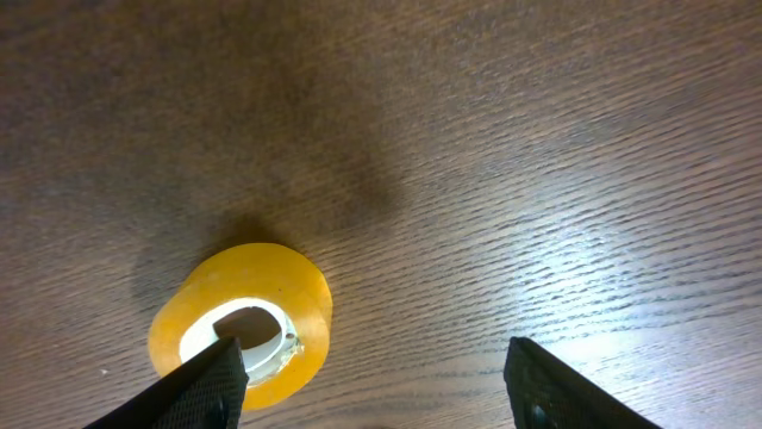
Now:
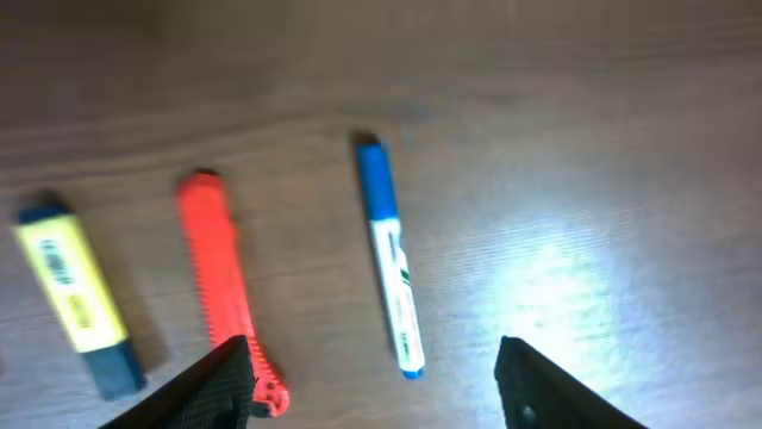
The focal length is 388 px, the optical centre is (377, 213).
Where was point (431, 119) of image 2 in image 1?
[454, 404]
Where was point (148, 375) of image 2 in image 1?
out of view
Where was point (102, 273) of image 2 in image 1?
out of view
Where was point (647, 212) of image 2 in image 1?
out of view
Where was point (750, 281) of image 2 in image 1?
out of view
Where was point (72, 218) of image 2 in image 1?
out of view
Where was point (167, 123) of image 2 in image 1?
out of view
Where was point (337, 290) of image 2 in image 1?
out of view
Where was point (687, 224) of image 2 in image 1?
out of view
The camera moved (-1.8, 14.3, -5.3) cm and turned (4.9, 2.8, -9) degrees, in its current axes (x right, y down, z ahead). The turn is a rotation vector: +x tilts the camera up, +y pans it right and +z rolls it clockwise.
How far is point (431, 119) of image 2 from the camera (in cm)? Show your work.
Match in image 1: (454, 404)
Lens distortion: small
Corrected for the turn = (454, 404) rotated by (-4.9, -2.8, 9) degrees = (403, 454)
Parallax in y = 454 - 119 = 335 px
Pixels from centre = 454 - 213 = 241 px
Depth = (focal length * move down - pixels from centre * move ahead) / parallax = (388 * 14.3 - 241 * (-5.3)) / 335 = (5548.4 - (-1277.3)) / 335 = 6825.7 / 335 = 20.4 cm
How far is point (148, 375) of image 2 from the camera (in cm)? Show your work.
Match in image 1: out of view, so can't triangulate
Depth by eye ≈ 23.5 cm
